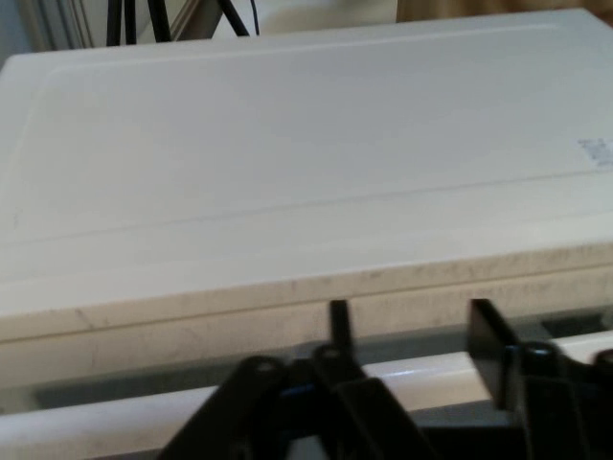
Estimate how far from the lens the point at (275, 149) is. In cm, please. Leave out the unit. 35.4
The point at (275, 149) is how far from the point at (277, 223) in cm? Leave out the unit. 7.2
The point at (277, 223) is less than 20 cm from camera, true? No
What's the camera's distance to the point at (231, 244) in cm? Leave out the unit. 28.6
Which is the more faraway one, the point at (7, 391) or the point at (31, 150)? point at (31, 150)
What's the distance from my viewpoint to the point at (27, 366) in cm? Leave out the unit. 27.4
